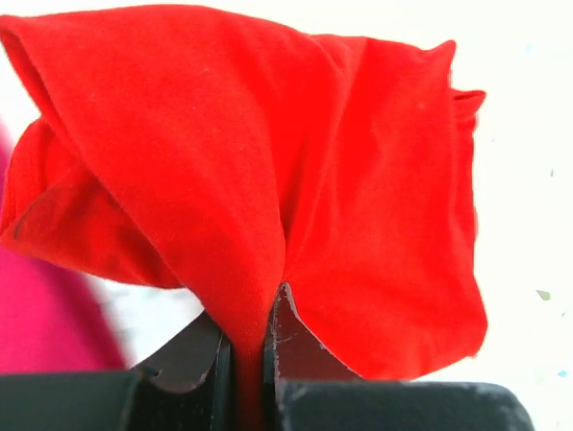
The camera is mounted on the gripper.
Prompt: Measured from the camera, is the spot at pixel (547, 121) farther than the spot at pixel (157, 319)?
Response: yes

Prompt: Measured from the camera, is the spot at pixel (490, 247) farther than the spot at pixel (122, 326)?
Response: yes

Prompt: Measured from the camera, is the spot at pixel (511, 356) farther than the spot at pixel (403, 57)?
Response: yes

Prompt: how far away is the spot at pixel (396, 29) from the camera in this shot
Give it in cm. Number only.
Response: 26.2

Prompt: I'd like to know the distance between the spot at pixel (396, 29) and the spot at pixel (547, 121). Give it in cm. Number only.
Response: 12.6

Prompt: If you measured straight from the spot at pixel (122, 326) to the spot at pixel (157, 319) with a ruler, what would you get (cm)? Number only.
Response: 2.1

